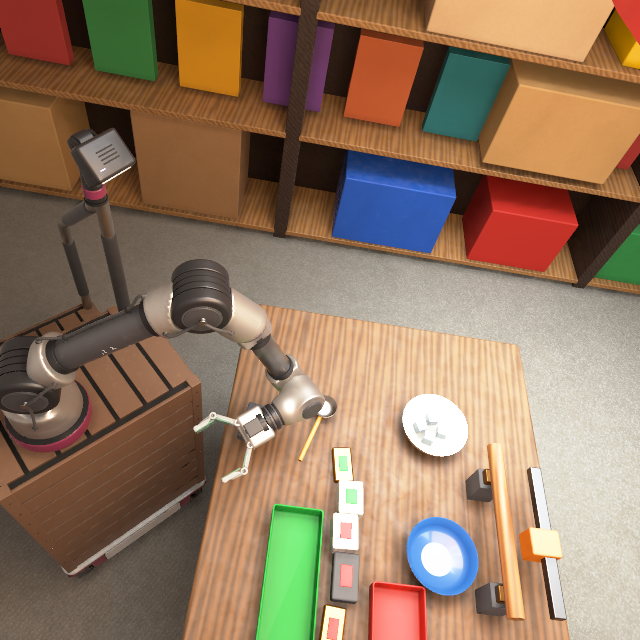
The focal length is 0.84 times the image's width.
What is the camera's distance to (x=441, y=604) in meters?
1.225

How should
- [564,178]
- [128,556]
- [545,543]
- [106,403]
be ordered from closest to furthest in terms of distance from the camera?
[545,543] → [106,403] → [128,556] → [564,178]

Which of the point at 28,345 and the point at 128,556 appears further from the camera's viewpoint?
the point at 128,556

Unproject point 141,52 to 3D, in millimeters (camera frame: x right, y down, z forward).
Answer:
(-777, -1165, 2354)

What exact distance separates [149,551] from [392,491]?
1031 millimetres

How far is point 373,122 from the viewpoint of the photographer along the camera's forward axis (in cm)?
255.4

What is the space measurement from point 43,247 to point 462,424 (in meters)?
2.184

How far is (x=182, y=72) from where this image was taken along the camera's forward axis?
2.412 m

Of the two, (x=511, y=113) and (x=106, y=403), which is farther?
(x=511, y=113)

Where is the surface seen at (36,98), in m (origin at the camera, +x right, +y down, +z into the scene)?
(-1.283, -1.002, 2.446)

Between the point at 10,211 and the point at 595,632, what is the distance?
10.412 ft

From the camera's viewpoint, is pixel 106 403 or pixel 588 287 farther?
pixel 588 287

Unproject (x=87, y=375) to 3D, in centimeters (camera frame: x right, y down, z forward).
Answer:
(-58.0, 13.9, 134.9)

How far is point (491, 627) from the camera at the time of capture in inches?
47.75

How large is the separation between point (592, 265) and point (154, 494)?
2.460 m

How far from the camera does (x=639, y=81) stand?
6.869 ft

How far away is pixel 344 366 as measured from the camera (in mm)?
1564

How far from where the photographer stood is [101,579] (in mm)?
1836

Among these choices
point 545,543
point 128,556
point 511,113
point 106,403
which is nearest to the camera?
point 545,543

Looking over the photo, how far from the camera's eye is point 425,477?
55.13 inches

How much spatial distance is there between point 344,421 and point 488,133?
63.61 inches

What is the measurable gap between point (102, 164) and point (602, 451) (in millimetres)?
2366

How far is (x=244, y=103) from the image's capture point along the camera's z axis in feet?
8.147
